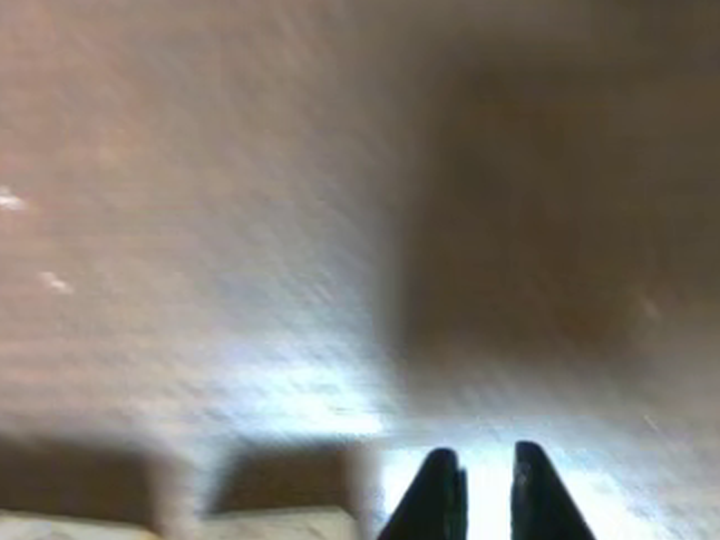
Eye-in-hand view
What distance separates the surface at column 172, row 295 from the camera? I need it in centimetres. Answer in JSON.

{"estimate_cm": 13.7}

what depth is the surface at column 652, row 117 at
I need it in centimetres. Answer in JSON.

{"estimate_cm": 11.4}

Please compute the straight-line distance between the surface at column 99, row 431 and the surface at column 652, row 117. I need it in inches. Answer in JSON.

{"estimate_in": 4.5}

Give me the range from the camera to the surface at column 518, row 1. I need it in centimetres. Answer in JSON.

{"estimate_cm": 11.8}

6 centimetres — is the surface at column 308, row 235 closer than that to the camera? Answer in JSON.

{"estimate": false}

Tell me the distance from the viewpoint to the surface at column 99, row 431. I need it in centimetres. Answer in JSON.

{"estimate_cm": 14.3}

